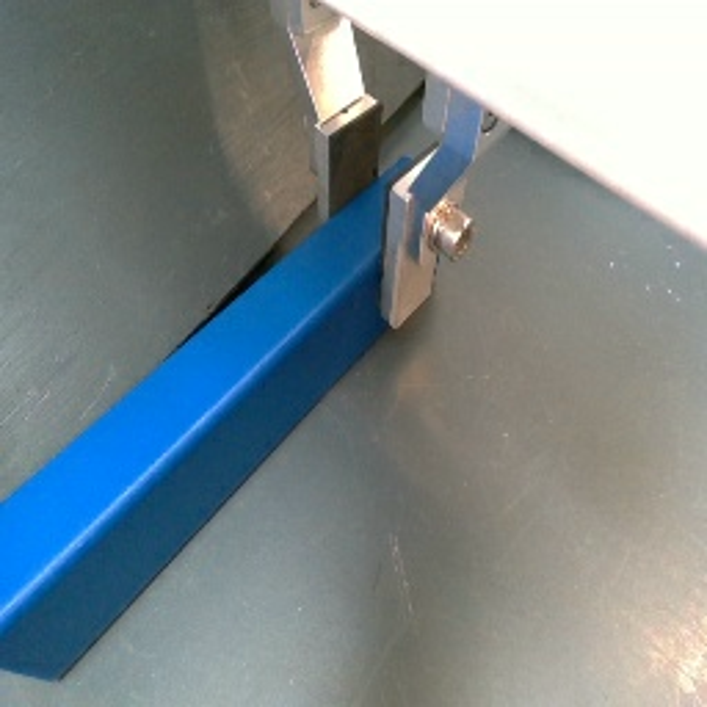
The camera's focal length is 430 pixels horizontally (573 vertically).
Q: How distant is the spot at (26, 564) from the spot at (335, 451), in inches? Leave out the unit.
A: 3.2
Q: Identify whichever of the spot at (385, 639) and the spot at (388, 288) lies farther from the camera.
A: spot at (388, 288)
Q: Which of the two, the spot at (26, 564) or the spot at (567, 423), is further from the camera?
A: spot at (567, 423)
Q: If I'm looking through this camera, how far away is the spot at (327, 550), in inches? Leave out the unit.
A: 4.7
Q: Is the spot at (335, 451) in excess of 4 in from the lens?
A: yep
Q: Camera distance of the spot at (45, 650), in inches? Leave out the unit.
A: 4.2
